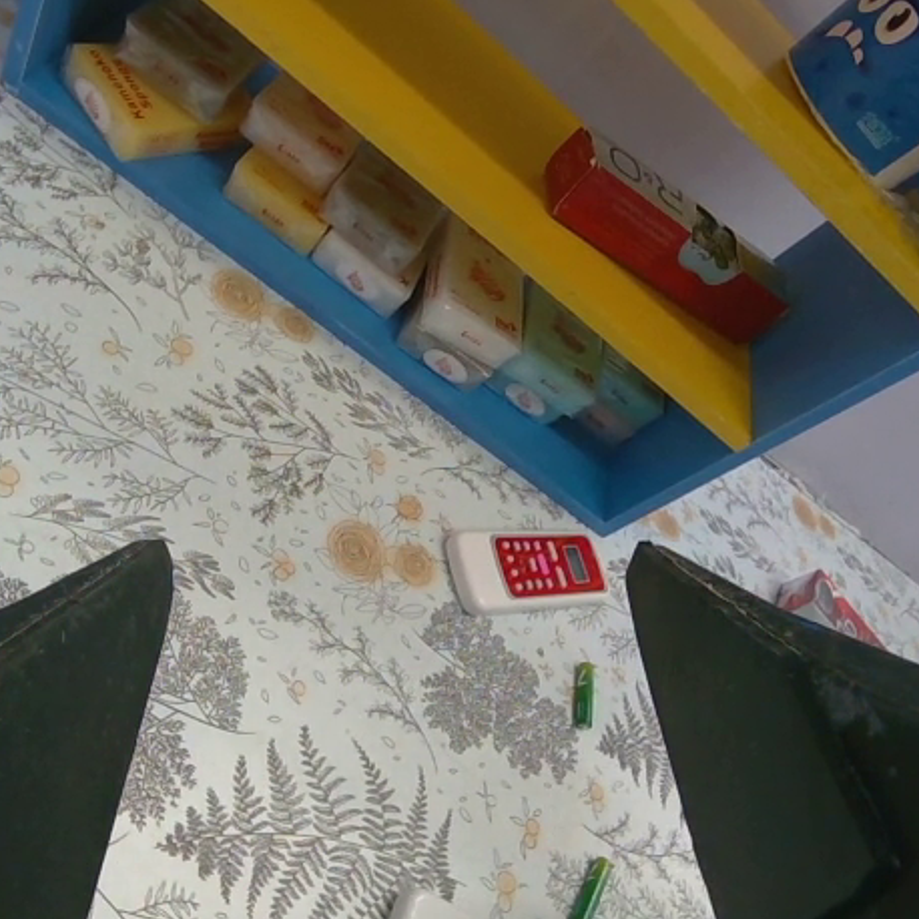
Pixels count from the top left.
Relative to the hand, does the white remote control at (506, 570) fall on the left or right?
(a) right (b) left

(a)

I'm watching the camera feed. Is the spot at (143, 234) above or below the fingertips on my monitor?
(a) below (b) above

(b)

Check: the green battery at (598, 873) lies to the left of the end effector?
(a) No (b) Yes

(a)

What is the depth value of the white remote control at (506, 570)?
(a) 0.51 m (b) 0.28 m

(a)

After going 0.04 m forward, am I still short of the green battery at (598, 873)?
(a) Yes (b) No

(b)

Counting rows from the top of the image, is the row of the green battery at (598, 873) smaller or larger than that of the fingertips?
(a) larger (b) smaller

(a)

